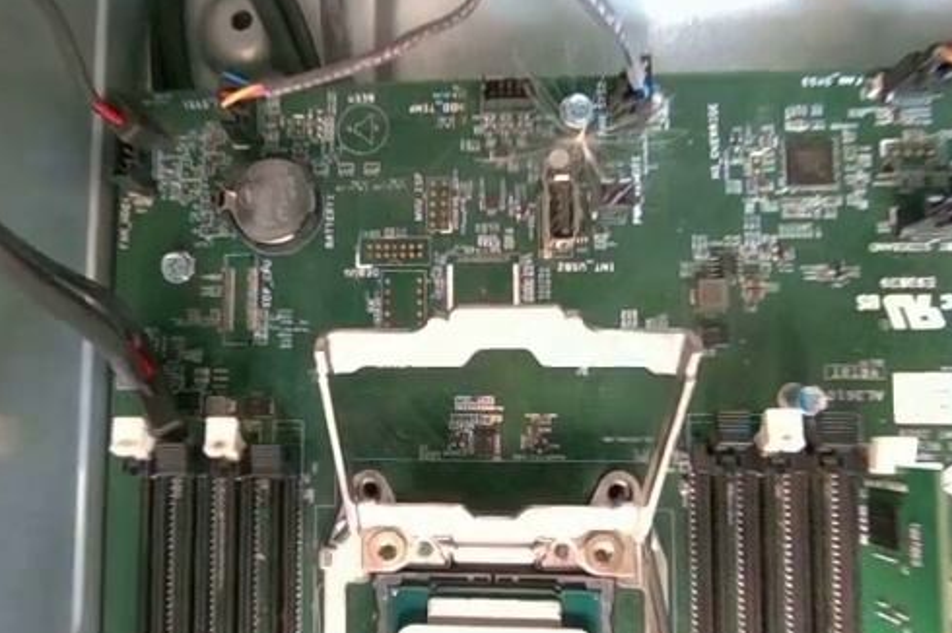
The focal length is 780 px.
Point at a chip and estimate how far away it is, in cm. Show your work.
Location: (809, 152)
Opposite edges: (811, 134), (811, 187)
Size in the image = 187 - 134 = 53 px
Physical size ≈ 1.2 cm
Distance from the camera = focal length * physical size / size in the image = 780 * 1.2 / 53 = 17.7 cm
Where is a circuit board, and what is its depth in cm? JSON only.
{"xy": [816, 226], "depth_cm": 17.2}
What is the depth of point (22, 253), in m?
0.12
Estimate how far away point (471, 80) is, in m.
0.18
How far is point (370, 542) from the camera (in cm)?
16.9
